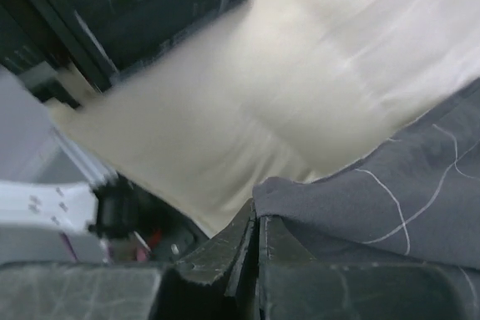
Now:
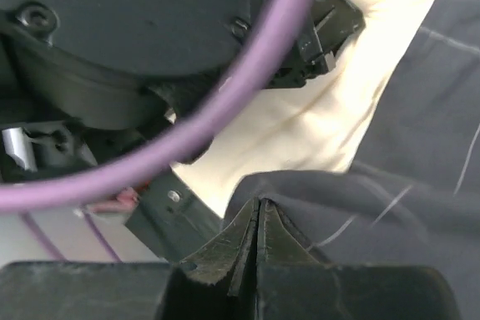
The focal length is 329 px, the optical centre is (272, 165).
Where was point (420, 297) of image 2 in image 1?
on the gripper
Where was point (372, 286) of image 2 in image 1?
on the gripper
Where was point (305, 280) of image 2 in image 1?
on the gripper
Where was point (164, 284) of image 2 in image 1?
on the gripper
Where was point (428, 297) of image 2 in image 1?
on the gripper
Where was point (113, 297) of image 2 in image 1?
on the gripper
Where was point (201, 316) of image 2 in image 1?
on the gripper
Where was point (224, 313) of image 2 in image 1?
on the gripper
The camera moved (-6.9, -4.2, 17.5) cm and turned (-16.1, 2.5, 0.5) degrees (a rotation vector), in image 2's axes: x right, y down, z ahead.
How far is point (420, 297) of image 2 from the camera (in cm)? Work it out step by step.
Same point in image 1: it moves with the camera, so can't triangulate
Depth by eye ~ 3.1 cm
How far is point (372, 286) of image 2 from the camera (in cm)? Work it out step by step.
Same point in image 1: it moves with the camera, so can't triangulate
Depth by eye ~ 3.2 cm
